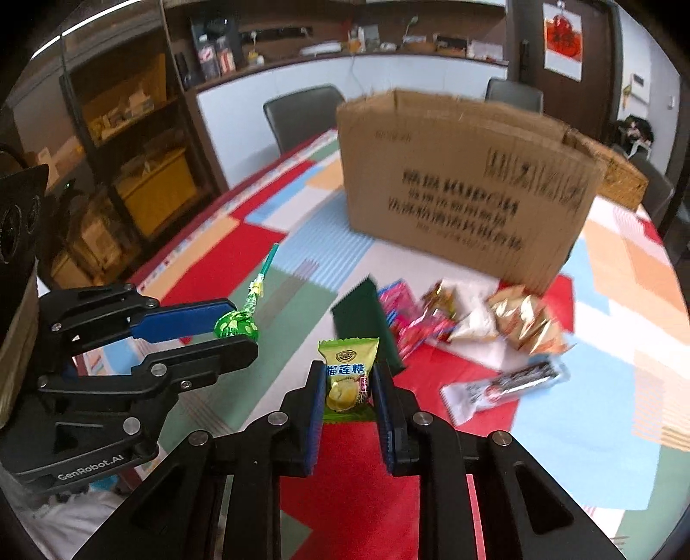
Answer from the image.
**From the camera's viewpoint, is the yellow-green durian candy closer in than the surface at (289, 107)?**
Yep.

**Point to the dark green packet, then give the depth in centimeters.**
(367, 319), 20.1 cm

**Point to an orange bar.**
Not visible.

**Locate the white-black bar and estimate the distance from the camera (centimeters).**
(505, 388), 16.1 cm

